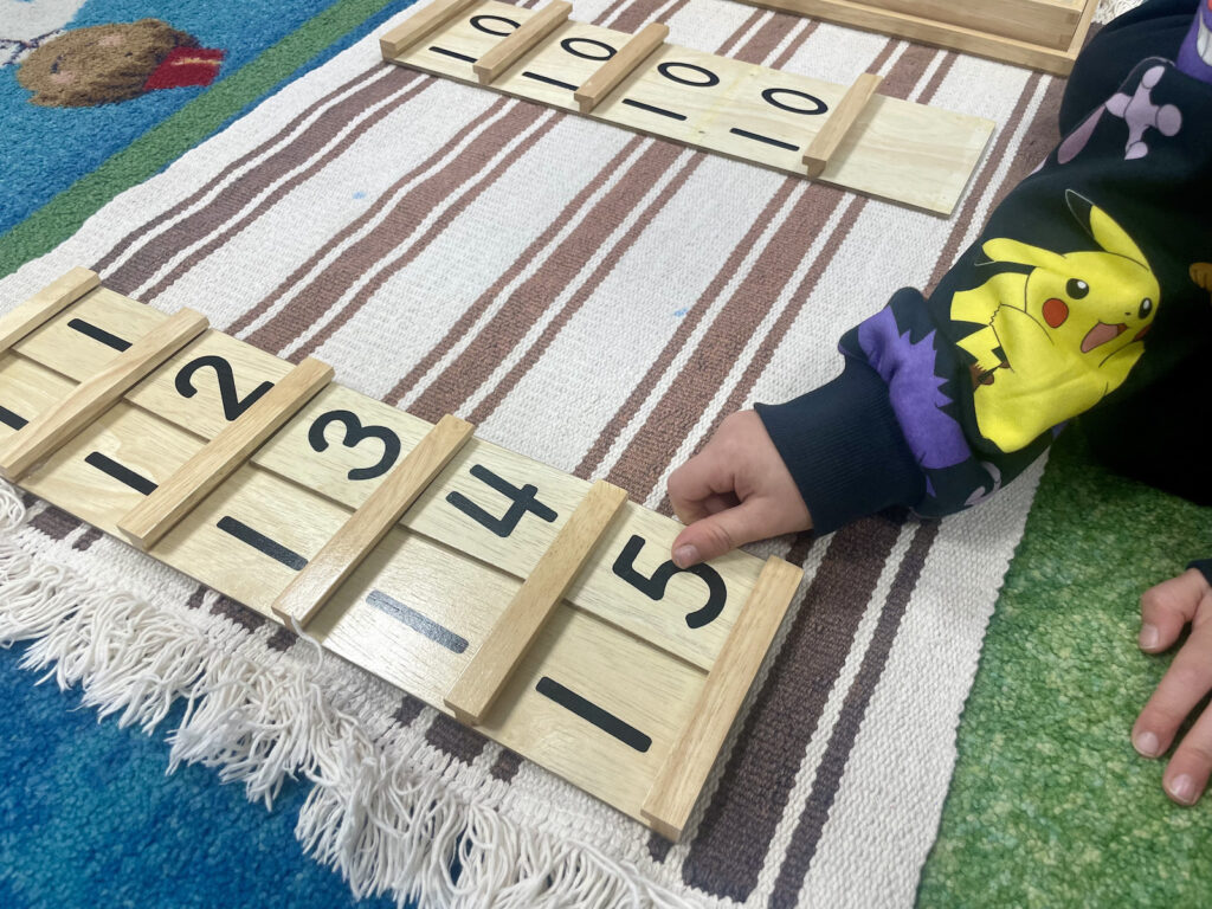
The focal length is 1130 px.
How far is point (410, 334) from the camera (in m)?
0.918
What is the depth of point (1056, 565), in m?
0.785
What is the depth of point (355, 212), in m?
1.018
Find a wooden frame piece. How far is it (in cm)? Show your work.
Location: (720, 701)
Edge pixels: (657, 831), (788, 562)
Apparent span = sqrt((788 - 657)**2 + (831 - 562)**2) = 299 px
Real span ~ 18.0 cm
Depth = focal length * real span / apparent span = 1130 * 18.0 / 299 = 68.0 cm
